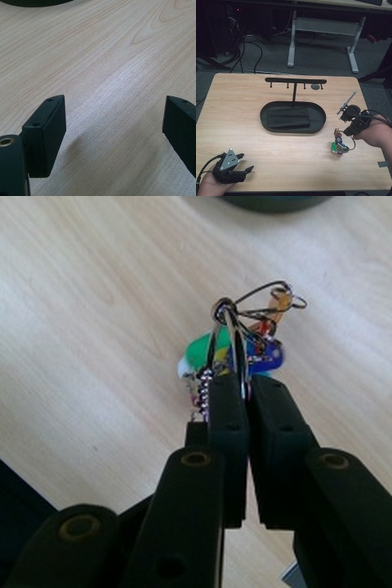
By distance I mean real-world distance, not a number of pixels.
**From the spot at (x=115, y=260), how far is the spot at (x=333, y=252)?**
14.9 cm

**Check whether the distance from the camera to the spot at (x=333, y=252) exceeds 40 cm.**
no

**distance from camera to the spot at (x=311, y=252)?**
24.0 cm

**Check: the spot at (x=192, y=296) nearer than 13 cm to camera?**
no

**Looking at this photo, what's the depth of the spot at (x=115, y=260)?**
23.8 cm

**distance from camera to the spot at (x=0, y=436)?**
25.6 cm

